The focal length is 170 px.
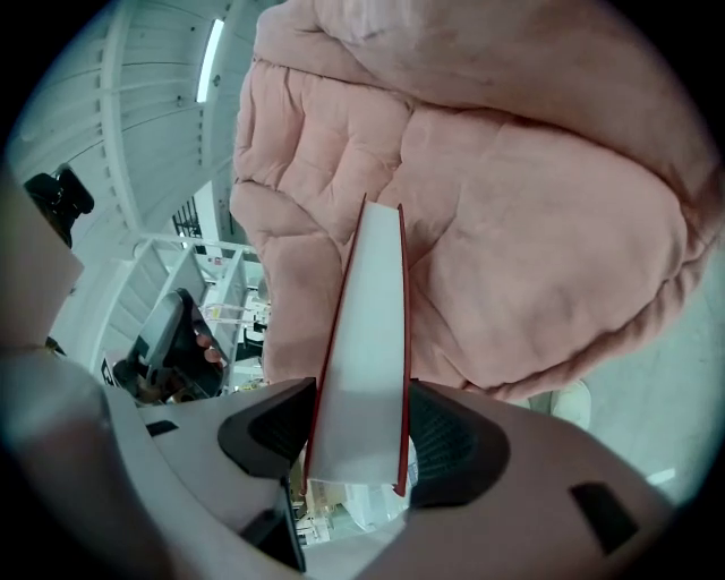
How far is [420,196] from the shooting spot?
0.225 metres

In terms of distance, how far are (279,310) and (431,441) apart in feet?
1.113

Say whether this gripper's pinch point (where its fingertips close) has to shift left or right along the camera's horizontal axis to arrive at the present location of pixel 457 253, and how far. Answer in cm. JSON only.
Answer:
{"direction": "right", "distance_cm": 10.3}

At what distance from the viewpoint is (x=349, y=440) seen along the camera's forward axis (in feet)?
0.245

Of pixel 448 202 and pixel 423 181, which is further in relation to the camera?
pixel 423 181

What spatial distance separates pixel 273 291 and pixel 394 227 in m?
0.339

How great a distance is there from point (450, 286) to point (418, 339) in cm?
7.2

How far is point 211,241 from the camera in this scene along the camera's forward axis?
3.474 feet

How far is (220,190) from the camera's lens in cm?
301.1

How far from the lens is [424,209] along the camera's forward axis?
0.222 m

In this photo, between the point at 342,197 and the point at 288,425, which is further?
the point at 342,197

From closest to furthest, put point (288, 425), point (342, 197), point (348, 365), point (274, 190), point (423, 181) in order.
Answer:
point (288, 425)
point (348, 365)
point (423, 181)
point (342, 197)
point (274, 190)

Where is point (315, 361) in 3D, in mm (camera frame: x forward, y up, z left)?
(292, -123, 86)

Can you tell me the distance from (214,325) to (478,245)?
1216 mm

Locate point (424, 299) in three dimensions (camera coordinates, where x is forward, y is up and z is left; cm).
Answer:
(19.7, -0.7, -7.3)

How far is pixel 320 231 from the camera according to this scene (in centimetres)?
46.3

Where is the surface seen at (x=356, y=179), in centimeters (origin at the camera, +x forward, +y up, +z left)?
(34.7, 26.1, 1.5)

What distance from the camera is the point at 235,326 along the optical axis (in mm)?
1276

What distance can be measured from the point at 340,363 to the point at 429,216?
216 millimetres

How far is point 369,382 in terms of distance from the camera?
92mm

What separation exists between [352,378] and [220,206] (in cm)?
527.0

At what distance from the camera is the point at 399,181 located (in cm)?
28.0

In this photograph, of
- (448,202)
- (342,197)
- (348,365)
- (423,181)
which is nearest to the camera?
(348,365)

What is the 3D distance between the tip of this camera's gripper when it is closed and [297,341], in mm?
231

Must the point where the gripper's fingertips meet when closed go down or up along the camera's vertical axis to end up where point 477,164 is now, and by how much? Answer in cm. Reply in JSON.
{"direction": "up", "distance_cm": 17.0}

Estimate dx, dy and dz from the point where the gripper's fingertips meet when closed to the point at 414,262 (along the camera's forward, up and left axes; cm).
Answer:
(13.0, 9.8, -8.0)

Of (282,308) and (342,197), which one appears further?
(342,197)
